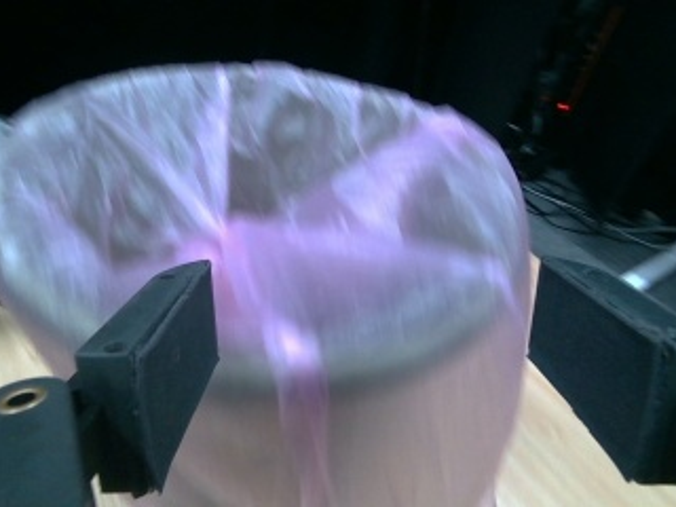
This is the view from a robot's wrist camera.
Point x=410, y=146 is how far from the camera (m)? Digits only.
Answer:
0.233
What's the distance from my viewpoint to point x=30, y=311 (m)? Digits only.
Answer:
0.133
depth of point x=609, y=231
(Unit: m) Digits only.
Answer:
1.828
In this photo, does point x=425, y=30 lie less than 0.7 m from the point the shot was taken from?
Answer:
no
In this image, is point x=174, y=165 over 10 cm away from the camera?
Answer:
yes
